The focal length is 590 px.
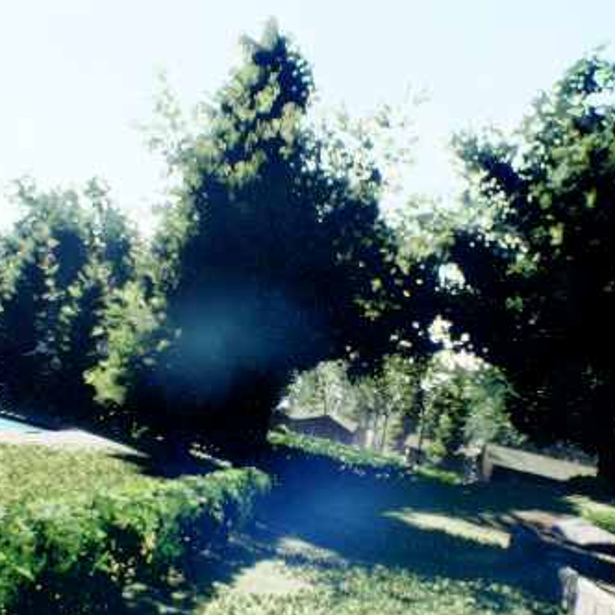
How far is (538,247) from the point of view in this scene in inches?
1845

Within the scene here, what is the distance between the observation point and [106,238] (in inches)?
2852

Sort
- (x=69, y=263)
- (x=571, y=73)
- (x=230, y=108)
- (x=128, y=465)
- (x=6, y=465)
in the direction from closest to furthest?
(x=6, y=465)
(x=128, y=465)
(x=230, y=108)
(x=571, y=73)
(x=69, y=263)

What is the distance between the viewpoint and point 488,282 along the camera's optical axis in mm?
49484

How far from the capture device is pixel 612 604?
11.2m

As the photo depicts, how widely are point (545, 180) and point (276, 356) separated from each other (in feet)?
86.9

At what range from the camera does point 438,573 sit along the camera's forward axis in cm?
1566

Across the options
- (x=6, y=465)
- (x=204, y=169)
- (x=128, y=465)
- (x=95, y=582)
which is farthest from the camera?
(x=204, y=169)

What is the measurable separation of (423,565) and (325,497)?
16529mm

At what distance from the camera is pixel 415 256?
2034 inches

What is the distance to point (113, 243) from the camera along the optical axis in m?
66.7

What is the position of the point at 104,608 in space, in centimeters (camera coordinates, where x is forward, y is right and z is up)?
(843, -320, -473)

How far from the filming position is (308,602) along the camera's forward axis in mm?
10799

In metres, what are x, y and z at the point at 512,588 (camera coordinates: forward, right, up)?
(14.77, 5.28, -7.28)

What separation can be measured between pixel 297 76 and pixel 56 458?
23.5 metres

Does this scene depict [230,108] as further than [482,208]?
No

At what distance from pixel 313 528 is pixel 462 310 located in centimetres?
3123

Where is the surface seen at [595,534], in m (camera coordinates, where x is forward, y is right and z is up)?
(29.46, 14.35, -11.49)

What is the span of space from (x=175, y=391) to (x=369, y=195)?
13.7m

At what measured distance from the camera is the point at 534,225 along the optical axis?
147ft

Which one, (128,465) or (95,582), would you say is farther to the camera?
(128,465)

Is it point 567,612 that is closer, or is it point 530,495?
point 567,612

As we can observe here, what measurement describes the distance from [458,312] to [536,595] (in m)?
37.6
